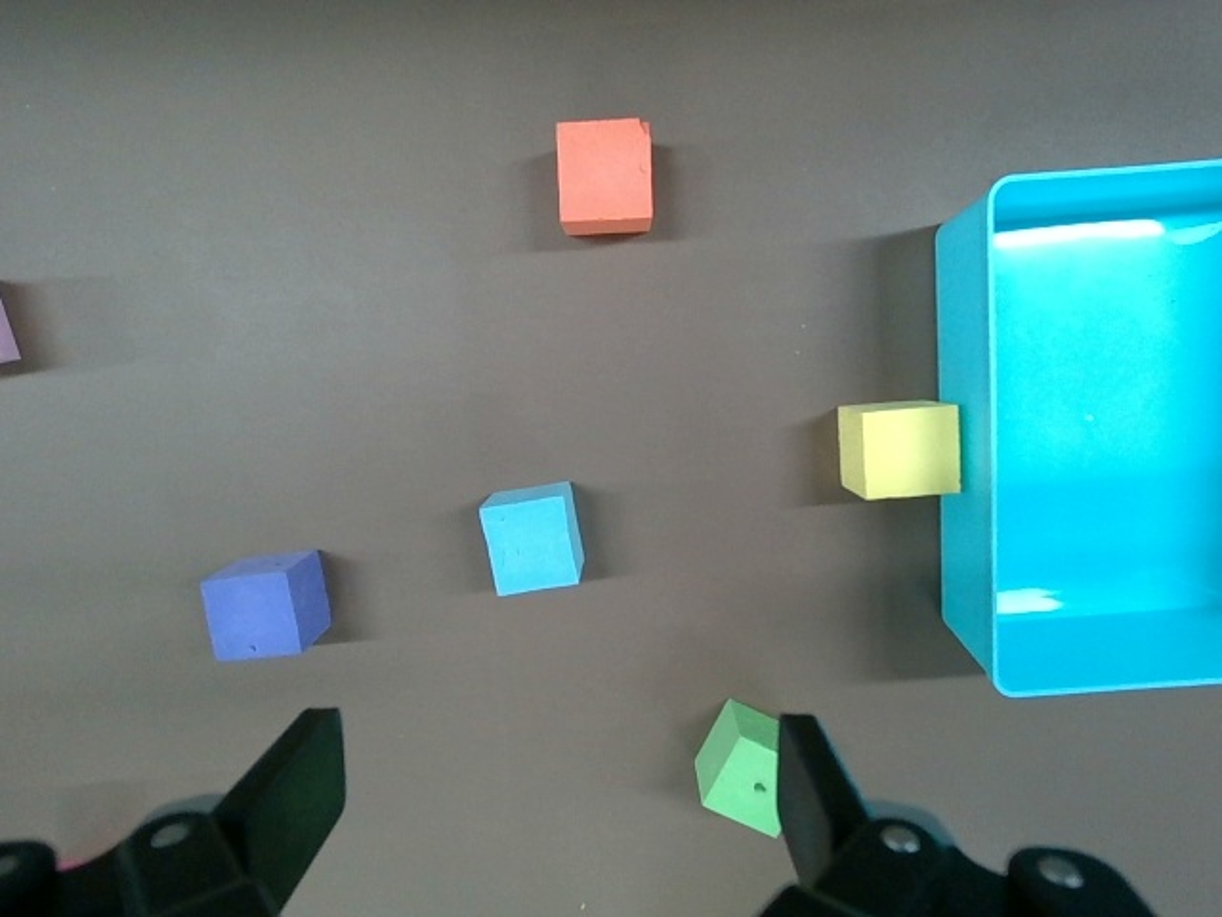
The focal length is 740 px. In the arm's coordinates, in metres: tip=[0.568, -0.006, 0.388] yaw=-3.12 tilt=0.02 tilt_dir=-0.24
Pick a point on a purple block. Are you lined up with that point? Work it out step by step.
Purple block: at (264, 602)
Where the gripper would land: (609, 484)
Offset right in the image ≈ -0.239 m
Offset up in the image ≈ -0.074 m
Image right, in the arm's axes = (cos(yaw), sin(yaw)) = (cos(-3.12), sin(-3.12)) = (-1.000, -0.022)
Image up, in the arm's axes = (-sin(yaw), cos(yaw)) = (0.022, -1.000)
Move = offset right · image right + offset up · image up = -0.239 · (-1.000, -0.022) + (-0.074) · (0.022, -1.000) = (0.237, 0.079) m
New position = tip + move = (0.568, -0.006) + (0.237, 0.079) = (0.805, 0.073) m
Distance to move = √(0.237² + 0.079²) = 0.250 m
Lined up (within 0.02 m)? 0.250 ≥ 0.02, so no
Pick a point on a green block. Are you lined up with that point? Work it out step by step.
Green block: at (736, 763)
Where the gripper would land: (609, 484)
Offset right in the image ≈ 0.089 m
Offset up in the image ≈ -0.193 m
Image right, in the arm's axes = (cos(yaw), sin(yaw)) = (cos(-3.12), sin(-3.12)) = (-1.000, -0.022)
Image up, in the arm's axes = (-sin(yaw), cos(yaw)) = (0.022, -1.000)
Move = offset right · image right + offset up · image up = 0.089 · (-1.000, -0.022) + (-0.193) · (0.022, -1.000) = (-0.093, 0.191) m
New position = tip + move = (0.568, -0.006) + (-0.093, 0.191) = (0.475, 0.185) m
Distance to move = √((-0.093)² + 0.191²) = 0.212 m
Lined up (within 0.02 m)? 0.212 ≥ 0.02, so no
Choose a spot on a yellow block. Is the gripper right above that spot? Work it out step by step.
Yellow block: at (898, 444)
Where the gripper would land: (609, 484)
Offset right in the image ≈ 0.192 m
Offset up in the image ≈ 0.034 m
Image right, in the arm's axes = (cos(yaw), sin(yaw)) = (cos(-3.12), sin(-3.12)) = (-1.000, -0.022)
Image up, in the arm's axes = (-sin(yaw), cos(yaw)) = (0.022, -1.000)
Move = offset right · image right + offset up · image up = 0.192 · (-1.000, -0.022) + 0.034 · (0.022, -1.000) = (-0.191, -0.038) m
New position = tip + move = (0.568, -0.006) + (-0.191, -0.038) = (0.377, -0.044) m
Distance to move = √((-0.191)² + (-0.038)²) = 0.195 m
Lined up (within 0.02 m)? 0.195 ≥ 0.02, so no
